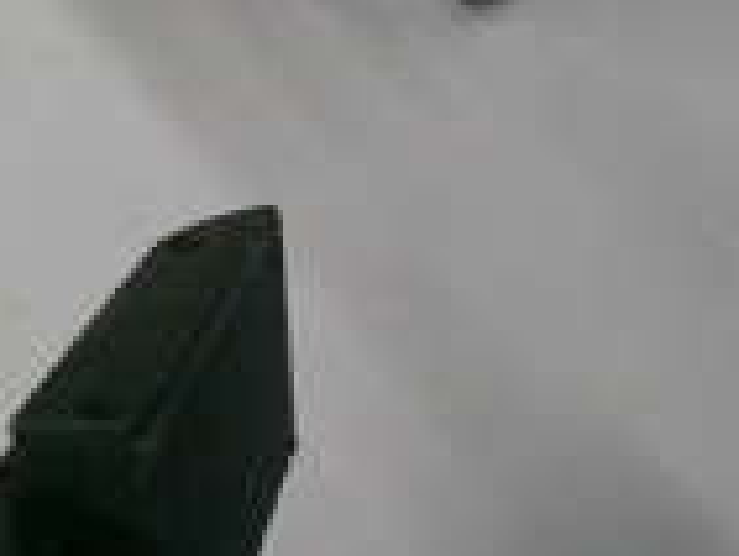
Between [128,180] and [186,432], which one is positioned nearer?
[186,432]

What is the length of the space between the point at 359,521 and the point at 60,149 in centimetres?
7.5

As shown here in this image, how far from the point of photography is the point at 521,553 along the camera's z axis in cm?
13.7

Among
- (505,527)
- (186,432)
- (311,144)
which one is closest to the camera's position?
(186,432)

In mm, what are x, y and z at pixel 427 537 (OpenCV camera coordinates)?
(7, 31, 140)

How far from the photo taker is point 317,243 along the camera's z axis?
0.161m

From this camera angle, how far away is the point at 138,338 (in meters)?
0.080

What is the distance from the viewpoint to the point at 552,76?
16.6 cm

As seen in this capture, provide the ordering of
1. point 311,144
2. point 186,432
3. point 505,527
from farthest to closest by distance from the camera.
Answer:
point 311,144, point 505,527, point 186,432

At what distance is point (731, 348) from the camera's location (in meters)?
0.142

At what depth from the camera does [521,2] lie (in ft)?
0.567

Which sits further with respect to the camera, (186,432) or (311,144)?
(311,144)

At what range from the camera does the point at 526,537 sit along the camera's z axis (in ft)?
0.452

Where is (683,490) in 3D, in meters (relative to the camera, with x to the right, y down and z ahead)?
(0.038, 0.026, 0.136)

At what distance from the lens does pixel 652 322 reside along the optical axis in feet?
0.480

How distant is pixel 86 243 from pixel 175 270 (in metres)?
0.083

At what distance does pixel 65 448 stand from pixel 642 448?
0.087 m

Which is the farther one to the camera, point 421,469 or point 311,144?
point 311,144

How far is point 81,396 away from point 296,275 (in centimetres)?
8.8

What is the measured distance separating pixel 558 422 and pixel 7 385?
0.243 feet

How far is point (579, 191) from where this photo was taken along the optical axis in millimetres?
157

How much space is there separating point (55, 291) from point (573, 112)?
0.254 feet

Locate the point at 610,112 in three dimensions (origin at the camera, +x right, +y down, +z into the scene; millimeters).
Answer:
(35, -24, 161)
